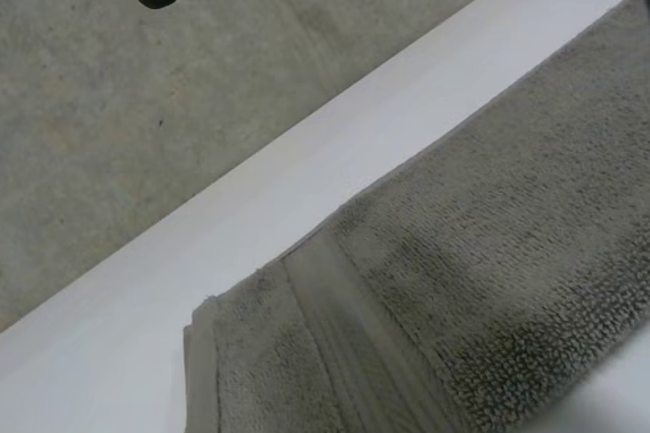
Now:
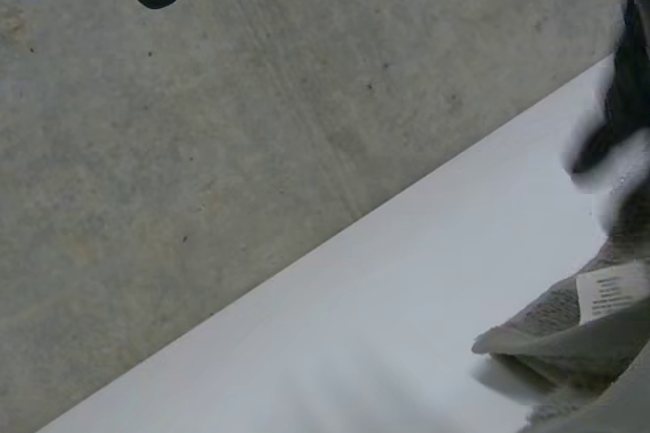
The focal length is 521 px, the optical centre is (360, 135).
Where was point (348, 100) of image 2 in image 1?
out of view
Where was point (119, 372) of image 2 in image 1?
[110, 252]
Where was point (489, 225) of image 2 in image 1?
[459, 81]
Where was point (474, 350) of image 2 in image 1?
moved
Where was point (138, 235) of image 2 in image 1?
[112, 120]
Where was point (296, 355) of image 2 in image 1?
[277, 210]
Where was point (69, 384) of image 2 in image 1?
[62, 265]
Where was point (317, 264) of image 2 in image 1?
[294, 139]
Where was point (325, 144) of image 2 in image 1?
[295, 23]
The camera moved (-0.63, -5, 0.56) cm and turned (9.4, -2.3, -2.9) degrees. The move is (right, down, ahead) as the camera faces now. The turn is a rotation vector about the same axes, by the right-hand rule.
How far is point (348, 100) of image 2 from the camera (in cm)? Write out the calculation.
In image 1: out of view, so can't triangulate
Estimated depth ≈ 71.3 cm
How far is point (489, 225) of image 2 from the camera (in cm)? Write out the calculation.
In image 1: (459, 81)
Lens distortion: small
Corrected for the turn = (459, 81) rotated by (-9.4, 2.3, 2.9) degrees = (481, 172)
Shift in y = 172 - 225 = -53 px
Pixels from centre = 172 - 135 = 37 px
Depth = (focal length * move down - pixels from centre * move ahead) / shift = (521 * (-5) - 37 * 0.56) / (-53) = (-2605 - 20.72) / (-53) = -2625.72 / (-53) = 49.5 cm
